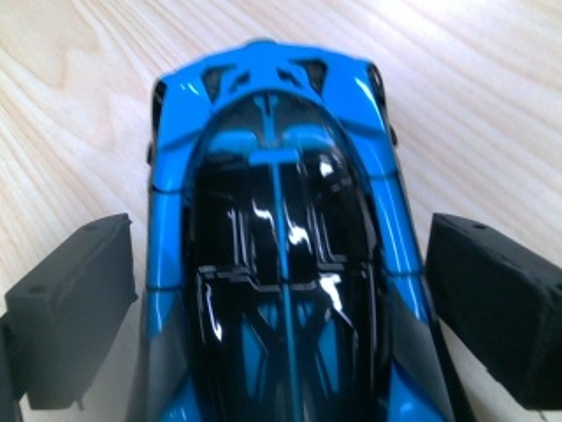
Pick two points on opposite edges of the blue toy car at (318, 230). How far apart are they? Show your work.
Actual size ≈ 5.3 cm
Edge pixels: (150, 229), (413, 232)
Apparent size = √((413 - 150)² + (232 - 229)²) = 263 px
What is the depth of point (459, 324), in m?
0.08
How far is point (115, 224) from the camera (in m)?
0.08
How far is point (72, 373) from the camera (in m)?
0.07
